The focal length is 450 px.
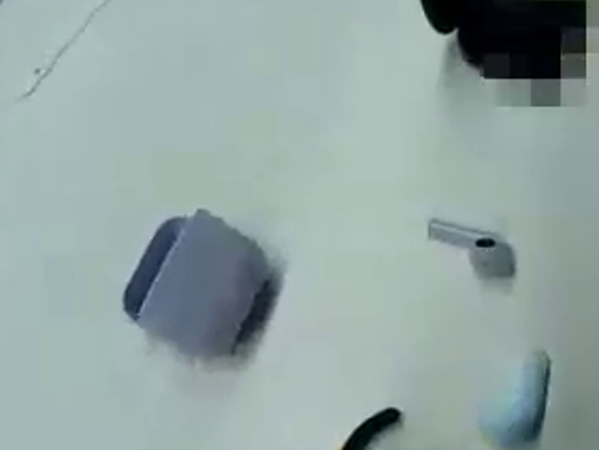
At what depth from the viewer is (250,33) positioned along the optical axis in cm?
27.8

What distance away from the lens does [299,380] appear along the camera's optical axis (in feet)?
0.51

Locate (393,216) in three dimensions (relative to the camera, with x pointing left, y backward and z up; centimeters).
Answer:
(-3.7, -17.6, 0.3)

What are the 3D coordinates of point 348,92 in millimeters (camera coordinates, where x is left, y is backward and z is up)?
(-22, -220, 67)

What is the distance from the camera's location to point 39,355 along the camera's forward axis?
203mm

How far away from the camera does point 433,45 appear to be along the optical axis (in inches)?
8.77

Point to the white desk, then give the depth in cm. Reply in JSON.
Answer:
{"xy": [246, 56], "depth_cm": 26.4}

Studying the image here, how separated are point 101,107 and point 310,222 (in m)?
0.20

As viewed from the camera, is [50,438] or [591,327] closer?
[591,327]

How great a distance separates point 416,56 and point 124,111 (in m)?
0.19

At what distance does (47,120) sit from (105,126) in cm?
9.0

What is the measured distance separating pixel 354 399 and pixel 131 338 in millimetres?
104

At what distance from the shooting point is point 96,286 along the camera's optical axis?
209 mm

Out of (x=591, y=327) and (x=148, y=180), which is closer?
(x=591, y=327)

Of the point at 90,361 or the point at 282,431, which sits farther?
the point at 90,361

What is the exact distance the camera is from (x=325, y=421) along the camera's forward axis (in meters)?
0.14

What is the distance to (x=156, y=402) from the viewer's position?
0.17 m

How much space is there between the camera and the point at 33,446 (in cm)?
17.8
